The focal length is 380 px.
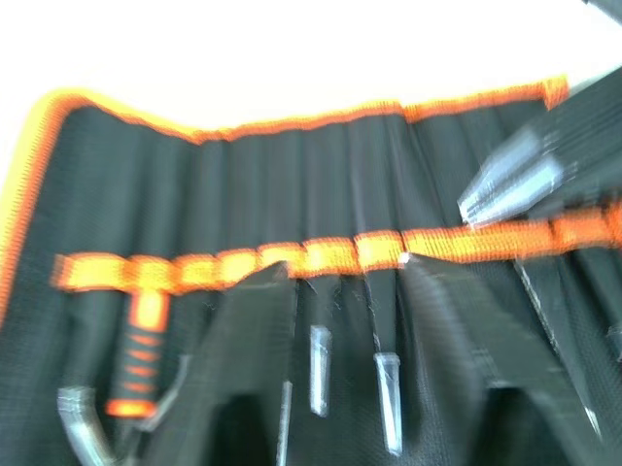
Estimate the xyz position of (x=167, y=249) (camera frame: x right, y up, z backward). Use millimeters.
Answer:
(-49, -6, -132)

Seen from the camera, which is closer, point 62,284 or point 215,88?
point 62,284

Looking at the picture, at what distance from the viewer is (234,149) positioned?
0.518 ft

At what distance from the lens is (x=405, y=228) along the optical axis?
12.5cm

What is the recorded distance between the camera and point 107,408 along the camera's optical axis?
0.107 meters

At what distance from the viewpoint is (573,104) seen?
0.359 ft

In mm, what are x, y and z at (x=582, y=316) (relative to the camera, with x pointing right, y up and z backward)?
(79, -25, -109)

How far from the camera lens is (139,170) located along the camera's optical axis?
0.488 feet

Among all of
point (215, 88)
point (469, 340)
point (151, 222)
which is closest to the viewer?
point (469, 340)

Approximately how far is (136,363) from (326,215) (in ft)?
0.247

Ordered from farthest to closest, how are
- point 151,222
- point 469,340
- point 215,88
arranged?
point 215,88, point 151,222, point 469,340

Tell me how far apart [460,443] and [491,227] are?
75 mm

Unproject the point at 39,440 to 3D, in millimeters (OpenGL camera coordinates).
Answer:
(-72, -55, -100)

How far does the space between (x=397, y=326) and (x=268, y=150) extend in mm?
85

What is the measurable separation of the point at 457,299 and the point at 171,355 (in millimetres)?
85

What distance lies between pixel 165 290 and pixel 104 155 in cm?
6.4

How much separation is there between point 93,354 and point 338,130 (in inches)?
4.55

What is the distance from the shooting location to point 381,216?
0.420ft

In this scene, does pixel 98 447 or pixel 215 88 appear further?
pixel 215 88

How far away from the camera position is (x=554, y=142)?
0.354 feet

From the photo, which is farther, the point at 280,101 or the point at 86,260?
the point at 280,101

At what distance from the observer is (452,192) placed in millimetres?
133

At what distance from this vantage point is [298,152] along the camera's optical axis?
15.0cm
